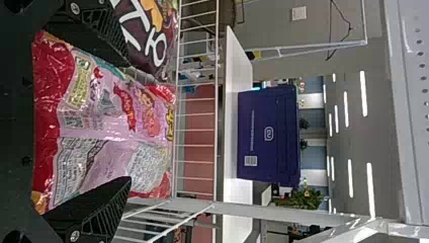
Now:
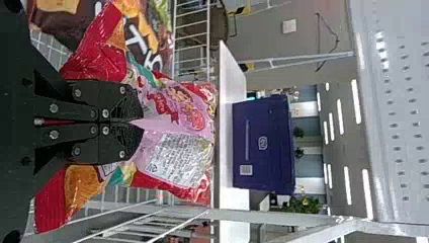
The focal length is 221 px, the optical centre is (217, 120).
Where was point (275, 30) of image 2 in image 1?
[283, 18]
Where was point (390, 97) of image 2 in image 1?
[424, 85]
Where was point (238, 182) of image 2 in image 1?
[242, 173]
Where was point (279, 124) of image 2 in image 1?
[286, 114]
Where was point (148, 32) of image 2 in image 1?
[151, 7]
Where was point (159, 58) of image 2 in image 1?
[163, 37]
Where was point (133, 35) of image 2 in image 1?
[134, 9]
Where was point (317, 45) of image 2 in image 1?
[328, 33]
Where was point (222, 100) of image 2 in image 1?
[228, 88]
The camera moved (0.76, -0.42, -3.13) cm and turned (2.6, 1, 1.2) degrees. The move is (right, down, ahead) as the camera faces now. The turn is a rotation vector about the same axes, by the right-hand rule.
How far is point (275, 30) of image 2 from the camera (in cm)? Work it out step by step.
In image 1: (283, 18)
Lens distortion: small
Corrected for the turn = (283, 18) rotated by (-2.6, -1, -1.2) degrees = (276, 29)
Parallax in x = 276 − 275 = 1 px, too small to triangulate
Estimated depth ≈ 215.2 cm
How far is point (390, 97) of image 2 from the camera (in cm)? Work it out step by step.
In image 1: (424, 85)
Lens distortion: small
Corrected for the turn = (424, 85) rotated by (-2.6, -1, -1.2) degrees = (415, 92)
Parallax in x = 415 − 390 = 25 px
Pixels from centre = 415 − 217 = 198 px
Depth = (focal length × move right − pixels from centre × move ahead) / parallax = (221 × 0.76 − 198 × (-3.13)) / 25 = (167.96 − (-619.74)) / 25 = 787.7 / 25 = 31.5 cm
